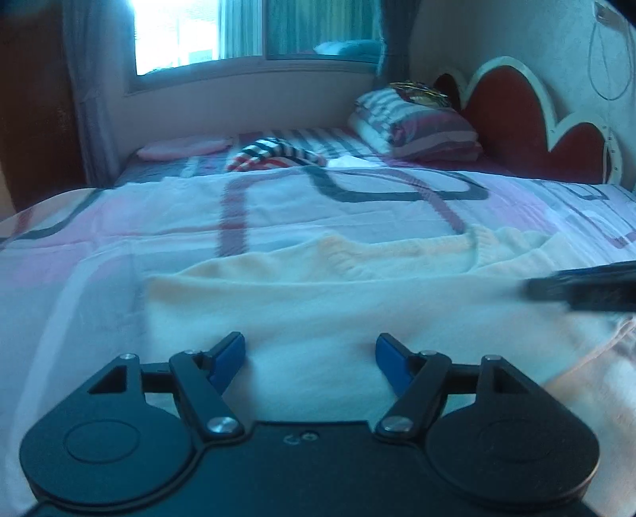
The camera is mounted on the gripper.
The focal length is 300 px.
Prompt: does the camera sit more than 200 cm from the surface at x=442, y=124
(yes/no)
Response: no

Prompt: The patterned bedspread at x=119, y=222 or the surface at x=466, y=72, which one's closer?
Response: the patterned bedspread at x=119, y=222

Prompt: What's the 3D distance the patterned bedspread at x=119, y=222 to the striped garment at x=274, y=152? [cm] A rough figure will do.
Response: 59 cm

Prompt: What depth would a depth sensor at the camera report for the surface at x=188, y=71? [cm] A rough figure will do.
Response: 136 cm

